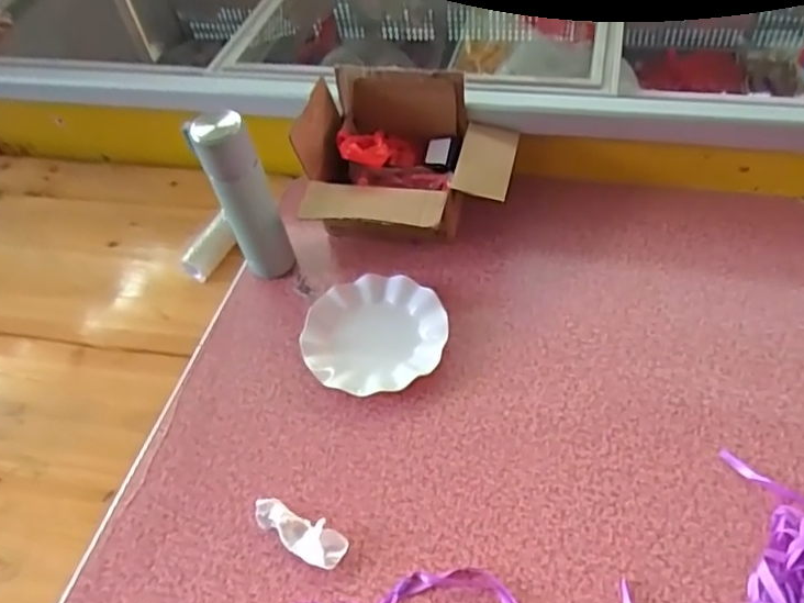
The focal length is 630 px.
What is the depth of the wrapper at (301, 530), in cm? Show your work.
Edges: (256, 500), (342, 558)
Physical size ≈ 11.0 cm
Size in the image = sqrt((342 - 256)^2 + (558 - 500)^2) = 104 px
Depth = focal length * physical size / size in the image = 630 * 11.0 / 104 = 66.6 cm
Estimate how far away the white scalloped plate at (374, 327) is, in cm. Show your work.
Edges: (299, 336), (448, 336)
Physical size ≈ 19.1 cm
Size in the image = 448 - 299 = 149 px
Depth = focal length * physical size / size in the image = 630 * 19.1 / 149 = 80.8 cm
